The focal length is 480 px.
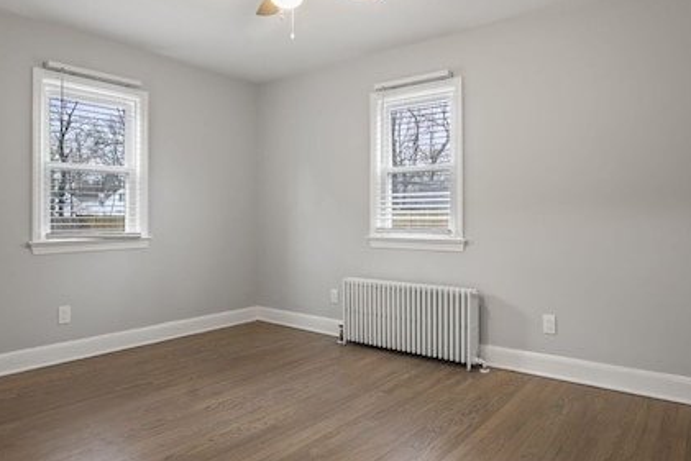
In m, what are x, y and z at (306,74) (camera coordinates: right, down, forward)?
(-0.40, -1.60, 4.86)

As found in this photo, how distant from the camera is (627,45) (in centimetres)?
300

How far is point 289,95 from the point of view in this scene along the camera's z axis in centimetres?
501

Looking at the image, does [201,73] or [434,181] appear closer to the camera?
[434,181]

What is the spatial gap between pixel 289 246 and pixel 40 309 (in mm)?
2213

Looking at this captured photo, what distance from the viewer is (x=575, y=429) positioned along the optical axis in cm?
258

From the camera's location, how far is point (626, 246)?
3050 millimetres

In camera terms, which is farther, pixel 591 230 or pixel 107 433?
pixel 591 230

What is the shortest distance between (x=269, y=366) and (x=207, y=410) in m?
0.85

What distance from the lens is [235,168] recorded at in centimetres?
513

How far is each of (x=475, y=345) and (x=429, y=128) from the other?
1.80 meters

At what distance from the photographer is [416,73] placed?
403 cm

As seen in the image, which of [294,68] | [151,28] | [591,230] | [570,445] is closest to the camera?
[570,445]

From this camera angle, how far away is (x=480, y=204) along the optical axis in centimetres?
369

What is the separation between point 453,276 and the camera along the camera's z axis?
385cm

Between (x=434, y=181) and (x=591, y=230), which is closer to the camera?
(x=591, y=230)

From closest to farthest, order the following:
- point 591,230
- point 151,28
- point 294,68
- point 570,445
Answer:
point 570,445 < point 591,230 < point 151,28 < point 294,68

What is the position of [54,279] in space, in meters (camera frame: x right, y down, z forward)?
(-2.24, 0.37, 3.81)

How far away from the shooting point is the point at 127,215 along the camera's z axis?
4.32 meters

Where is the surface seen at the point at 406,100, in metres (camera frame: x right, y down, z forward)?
(0.54, -1.14, 4.15)

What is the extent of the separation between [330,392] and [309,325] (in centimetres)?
173

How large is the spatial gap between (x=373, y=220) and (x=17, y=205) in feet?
9.09

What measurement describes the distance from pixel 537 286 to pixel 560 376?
629 millimetres
